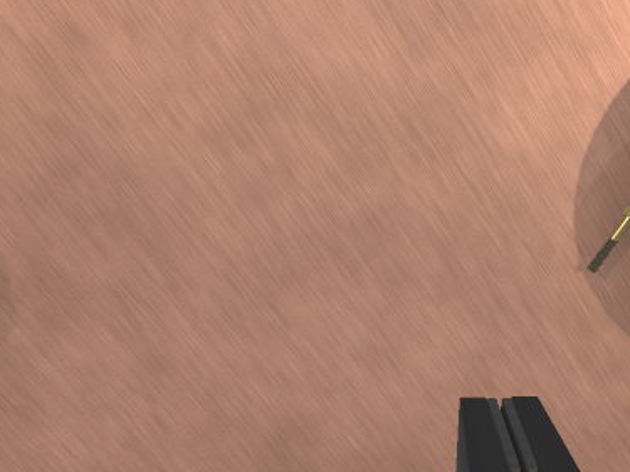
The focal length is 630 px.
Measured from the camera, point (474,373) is 12.7 inches away.
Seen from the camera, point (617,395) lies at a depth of 12.8 inches.
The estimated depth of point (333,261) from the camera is 12.0 inches.
